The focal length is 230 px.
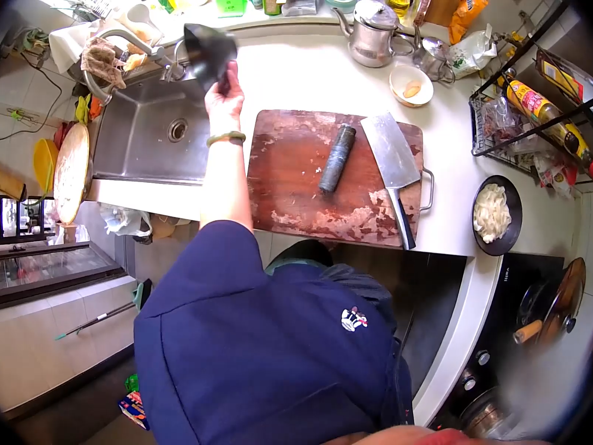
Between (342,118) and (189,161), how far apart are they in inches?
24.42

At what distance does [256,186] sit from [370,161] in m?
0.26

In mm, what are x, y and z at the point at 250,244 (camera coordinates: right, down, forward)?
(-62, 30, 305)

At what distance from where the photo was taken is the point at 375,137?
0.45 meters

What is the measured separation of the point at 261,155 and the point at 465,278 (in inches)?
25.13

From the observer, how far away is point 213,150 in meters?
0.37

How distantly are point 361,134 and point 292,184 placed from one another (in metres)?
0.19

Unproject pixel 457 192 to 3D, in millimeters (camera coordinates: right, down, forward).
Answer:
(402, -70, 465)

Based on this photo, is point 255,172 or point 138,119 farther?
point 138,119

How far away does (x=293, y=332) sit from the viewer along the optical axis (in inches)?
7.10

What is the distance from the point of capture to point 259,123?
0.50 metres

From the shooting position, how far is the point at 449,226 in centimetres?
47.3

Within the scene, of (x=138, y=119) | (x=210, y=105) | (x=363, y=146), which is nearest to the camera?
(x=210, y=105)

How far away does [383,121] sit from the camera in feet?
1.48

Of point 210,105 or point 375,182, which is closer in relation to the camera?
point 210,105

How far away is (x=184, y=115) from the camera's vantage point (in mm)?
815

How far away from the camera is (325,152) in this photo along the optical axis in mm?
480

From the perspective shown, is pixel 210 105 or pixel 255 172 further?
pixel 255 172

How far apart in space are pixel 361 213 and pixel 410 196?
0.12 meters

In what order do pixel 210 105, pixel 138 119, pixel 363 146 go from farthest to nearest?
pixel 138 119 > pixel 363 146 > pixel 210 105

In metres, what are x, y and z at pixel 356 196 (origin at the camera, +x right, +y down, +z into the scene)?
(0.128, -0.055, 0.473)

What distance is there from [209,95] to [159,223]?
106.8 centimetres

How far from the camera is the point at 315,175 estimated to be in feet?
1.59
